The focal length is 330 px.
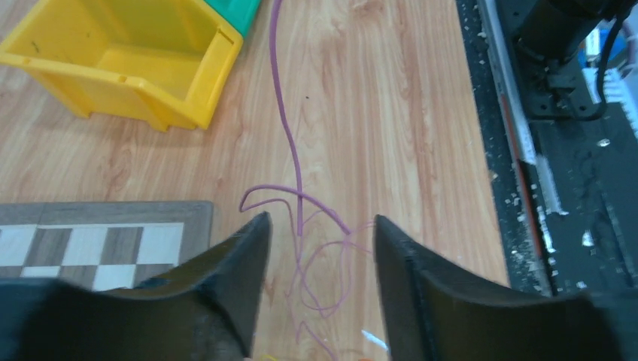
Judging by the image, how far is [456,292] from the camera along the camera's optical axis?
68 millimetres

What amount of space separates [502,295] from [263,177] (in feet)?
0.882

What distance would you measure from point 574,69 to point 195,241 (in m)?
0.427

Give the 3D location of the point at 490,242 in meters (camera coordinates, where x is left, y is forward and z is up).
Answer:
(-0.148, 0.288, -0.053)

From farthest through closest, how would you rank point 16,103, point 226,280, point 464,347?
point 16,103, point 226,280, point 464,347

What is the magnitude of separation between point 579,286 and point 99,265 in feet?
1.289

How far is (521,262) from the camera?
291mm

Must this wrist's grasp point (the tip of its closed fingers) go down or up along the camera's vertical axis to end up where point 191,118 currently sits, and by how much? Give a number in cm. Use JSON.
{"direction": "up", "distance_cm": 7.7}

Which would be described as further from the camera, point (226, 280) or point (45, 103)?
point (45, 103)

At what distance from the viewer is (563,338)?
0.039 m

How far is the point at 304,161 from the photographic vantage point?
0.322 m

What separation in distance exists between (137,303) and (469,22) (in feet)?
1.593

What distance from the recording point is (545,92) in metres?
0.345

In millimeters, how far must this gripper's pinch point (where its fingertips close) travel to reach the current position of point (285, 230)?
150

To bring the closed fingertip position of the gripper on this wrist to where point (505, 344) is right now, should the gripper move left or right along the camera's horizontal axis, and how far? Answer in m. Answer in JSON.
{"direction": "right", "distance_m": 0.030}

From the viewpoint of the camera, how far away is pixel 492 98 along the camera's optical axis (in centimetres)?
36.9

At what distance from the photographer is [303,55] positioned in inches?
15.00

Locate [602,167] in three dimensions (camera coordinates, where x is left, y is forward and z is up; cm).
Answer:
(-26.9, 31.1, 1.6)

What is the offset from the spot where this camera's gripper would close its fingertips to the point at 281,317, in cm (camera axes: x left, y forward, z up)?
(3.3, 11.3, -9.1)

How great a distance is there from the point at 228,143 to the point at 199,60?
12.0cm

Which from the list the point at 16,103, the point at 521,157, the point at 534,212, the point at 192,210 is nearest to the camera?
the point at 192,210

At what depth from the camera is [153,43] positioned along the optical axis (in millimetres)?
375

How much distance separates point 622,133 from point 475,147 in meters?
0.151

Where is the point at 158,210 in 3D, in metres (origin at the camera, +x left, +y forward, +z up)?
(0.141, 0.274, -0.023)

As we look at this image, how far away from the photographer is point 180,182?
313 mm

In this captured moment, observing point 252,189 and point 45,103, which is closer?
point 252,189
